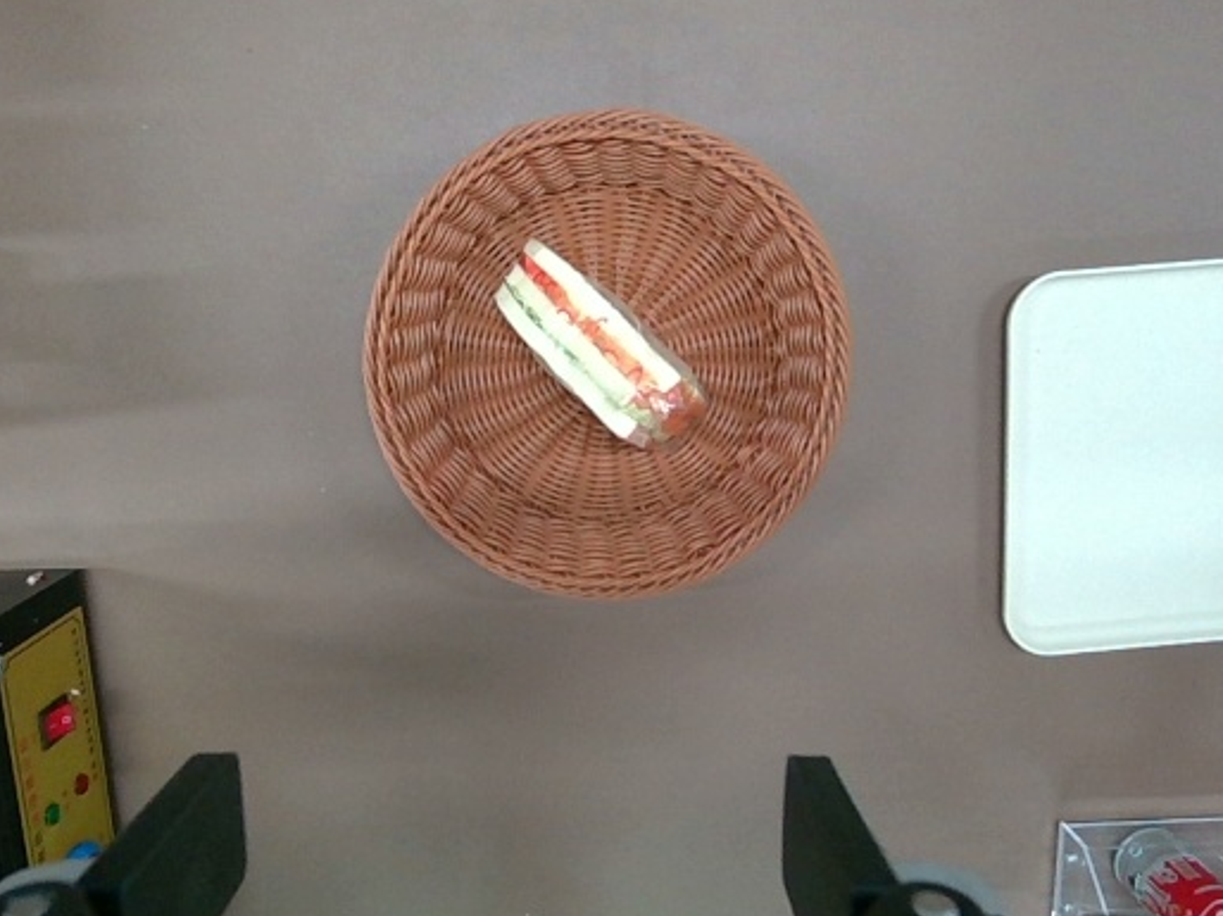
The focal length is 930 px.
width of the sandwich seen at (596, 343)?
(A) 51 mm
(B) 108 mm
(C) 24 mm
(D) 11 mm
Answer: A
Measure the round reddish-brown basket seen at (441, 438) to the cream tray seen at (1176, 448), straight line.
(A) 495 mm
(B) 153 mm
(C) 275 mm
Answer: A
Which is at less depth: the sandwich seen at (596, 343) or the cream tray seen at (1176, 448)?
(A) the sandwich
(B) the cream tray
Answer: A
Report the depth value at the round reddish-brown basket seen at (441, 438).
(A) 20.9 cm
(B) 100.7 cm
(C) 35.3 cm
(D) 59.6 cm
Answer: D
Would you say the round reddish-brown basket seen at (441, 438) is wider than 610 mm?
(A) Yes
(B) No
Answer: B
